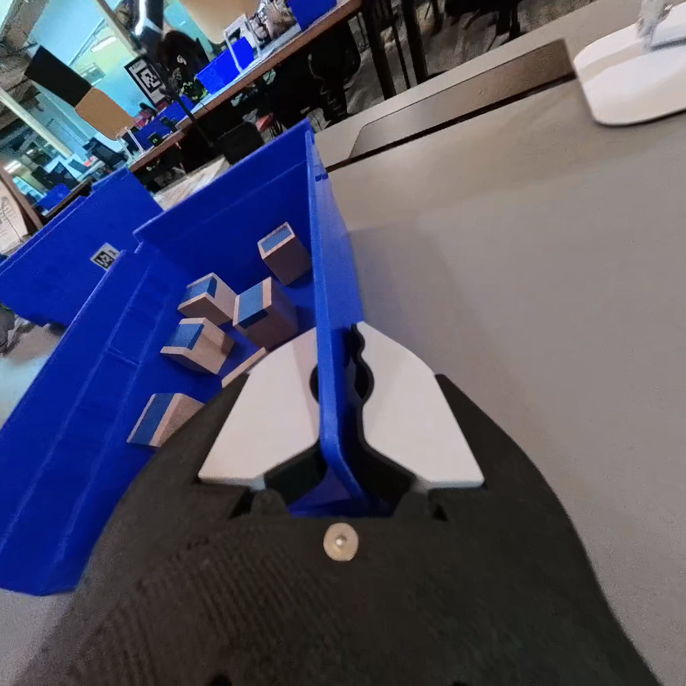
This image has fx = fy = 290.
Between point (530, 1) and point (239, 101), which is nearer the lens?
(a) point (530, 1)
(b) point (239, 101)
(b) point (239, 101)
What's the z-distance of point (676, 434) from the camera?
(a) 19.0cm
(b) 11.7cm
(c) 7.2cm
(b) 11.7cm
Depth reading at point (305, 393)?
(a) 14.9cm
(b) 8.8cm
(b) 8.8cm
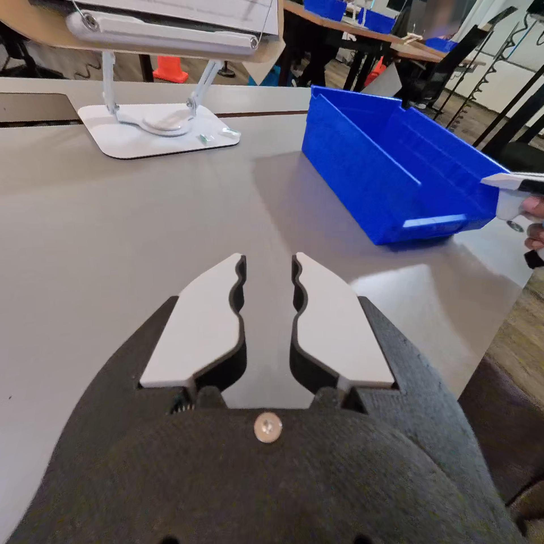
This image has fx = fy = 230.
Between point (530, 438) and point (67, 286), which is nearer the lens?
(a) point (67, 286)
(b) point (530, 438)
(a) point (67, 286)
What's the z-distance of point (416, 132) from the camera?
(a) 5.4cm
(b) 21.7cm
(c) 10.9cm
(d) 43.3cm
(d) 43.3cm
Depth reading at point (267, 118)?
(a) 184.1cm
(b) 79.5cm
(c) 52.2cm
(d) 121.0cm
(c) 52.2cm
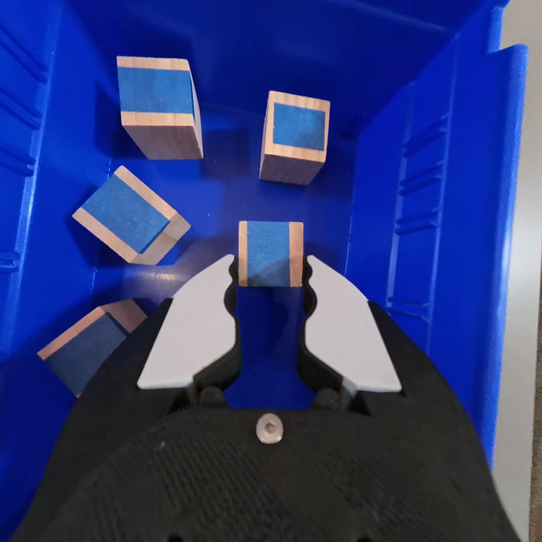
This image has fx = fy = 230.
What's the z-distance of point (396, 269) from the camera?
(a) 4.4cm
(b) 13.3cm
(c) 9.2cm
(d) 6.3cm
(b) 13.3cm
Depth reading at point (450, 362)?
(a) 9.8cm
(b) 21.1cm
(a) 9.8cm
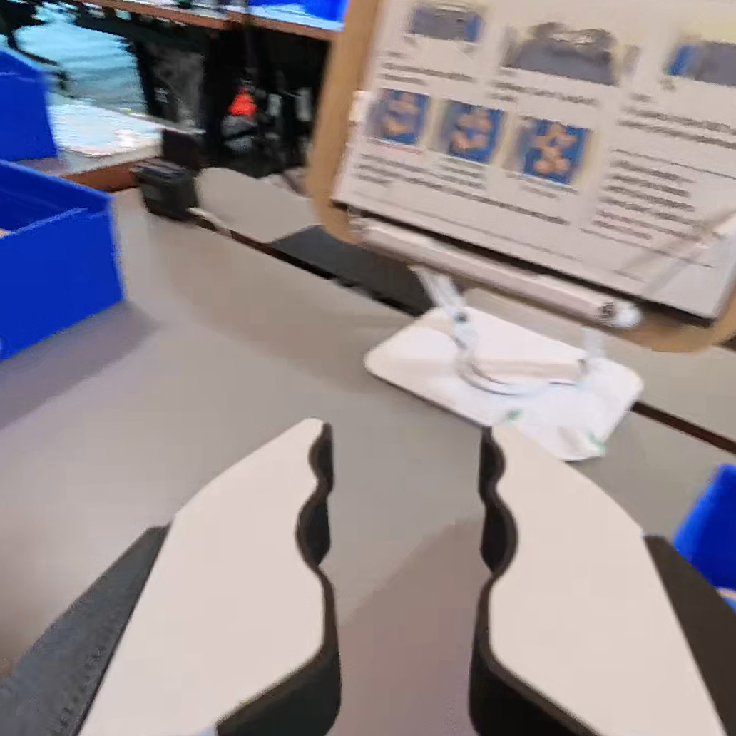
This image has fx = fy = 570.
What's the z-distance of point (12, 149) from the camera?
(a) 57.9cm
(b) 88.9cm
(b) 88.9cm
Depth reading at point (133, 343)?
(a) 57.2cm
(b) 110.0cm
(a) 57.2cm
